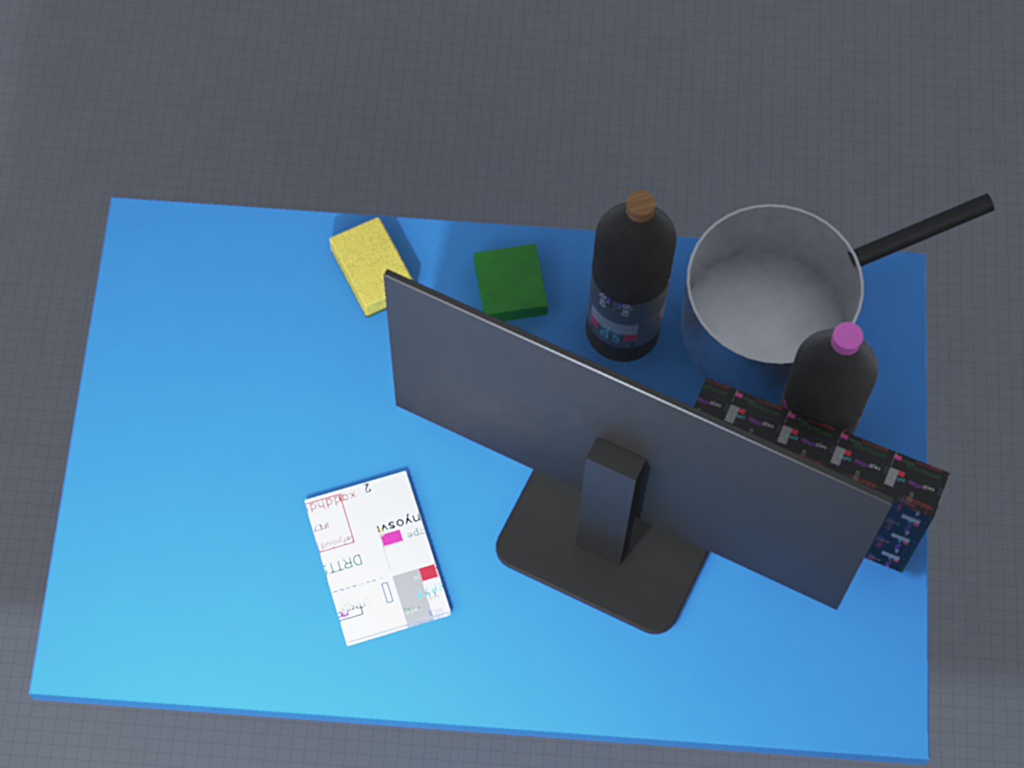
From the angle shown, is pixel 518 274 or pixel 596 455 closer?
pixel 596 455

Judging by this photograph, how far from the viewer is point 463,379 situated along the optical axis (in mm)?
2171

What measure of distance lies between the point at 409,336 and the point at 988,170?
1.710m

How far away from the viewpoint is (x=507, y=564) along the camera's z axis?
7.757 feet

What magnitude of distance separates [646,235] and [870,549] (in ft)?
1.455

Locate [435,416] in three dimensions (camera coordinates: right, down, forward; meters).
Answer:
(-0.083, 0.035, 2.303)

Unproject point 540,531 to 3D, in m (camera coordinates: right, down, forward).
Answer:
(0.032, 0.166, 2.379)

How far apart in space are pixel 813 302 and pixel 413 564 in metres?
0.572

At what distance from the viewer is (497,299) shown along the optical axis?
2475 mm

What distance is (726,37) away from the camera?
3652 millimetres

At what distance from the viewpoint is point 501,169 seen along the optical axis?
11.626ft

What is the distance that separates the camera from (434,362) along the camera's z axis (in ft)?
7.111

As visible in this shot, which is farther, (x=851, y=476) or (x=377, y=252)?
(x=377, y=252)

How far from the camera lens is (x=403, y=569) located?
2354 mm

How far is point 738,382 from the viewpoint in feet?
7.949

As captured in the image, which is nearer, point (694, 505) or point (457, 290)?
point (694, 505)

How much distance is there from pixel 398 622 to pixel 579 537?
221 mm
